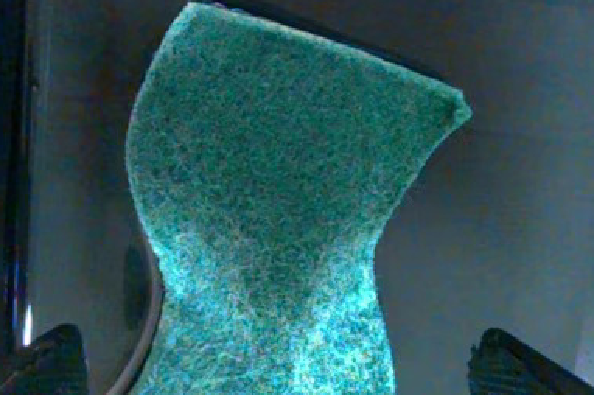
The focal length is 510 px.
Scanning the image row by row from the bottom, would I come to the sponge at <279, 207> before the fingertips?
no

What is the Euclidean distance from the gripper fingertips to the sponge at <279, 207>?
3.2 centimetres

